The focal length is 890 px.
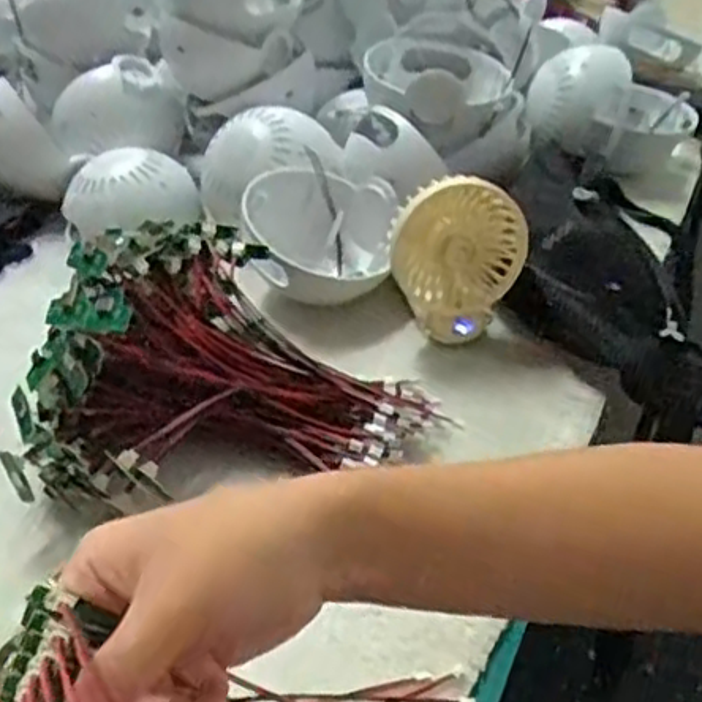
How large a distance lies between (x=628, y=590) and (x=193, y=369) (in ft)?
0.833

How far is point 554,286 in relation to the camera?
23.21 inches

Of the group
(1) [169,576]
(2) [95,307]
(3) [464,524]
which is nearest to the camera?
(1) [169,576]

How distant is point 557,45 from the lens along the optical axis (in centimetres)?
89.4

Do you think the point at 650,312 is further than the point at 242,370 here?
Yes

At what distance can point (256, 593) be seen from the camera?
0.291m

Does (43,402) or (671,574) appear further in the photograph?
(43,402)

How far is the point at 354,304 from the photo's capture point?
62.5cm

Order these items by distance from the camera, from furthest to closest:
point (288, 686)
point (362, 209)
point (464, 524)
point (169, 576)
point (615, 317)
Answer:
1. point (362, 209)
2. point (615, 317)
3. point (288, 686)
4. point (464, 524)
5. point (169, 576)

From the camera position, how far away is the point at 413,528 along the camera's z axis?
0.324m

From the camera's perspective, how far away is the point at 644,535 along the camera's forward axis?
369 millimetres

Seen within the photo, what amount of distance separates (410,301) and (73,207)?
0.276 metres

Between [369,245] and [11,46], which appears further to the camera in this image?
[11,46]

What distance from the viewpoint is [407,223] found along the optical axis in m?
0.559

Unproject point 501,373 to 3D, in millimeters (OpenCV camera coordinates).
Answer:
(98, 15, 579)

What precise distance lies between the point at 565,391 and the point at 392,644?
0.228 m

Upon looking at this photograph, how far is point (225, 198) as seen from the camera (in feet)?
2.276

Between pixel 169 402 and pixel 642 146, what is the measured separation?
0.520 m

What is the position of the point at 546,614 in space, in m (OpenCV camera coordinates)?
(0.078, 0.105, 0.357)

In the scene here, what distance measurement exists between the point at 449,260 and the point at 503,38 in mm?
256

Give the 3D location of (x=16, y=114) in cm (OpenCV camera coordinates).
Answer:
(-26.9, -19.1, 70.6)

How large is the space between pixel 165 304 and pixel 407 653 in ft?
0.749

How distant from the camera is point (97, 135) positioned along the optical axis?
755 millimetres
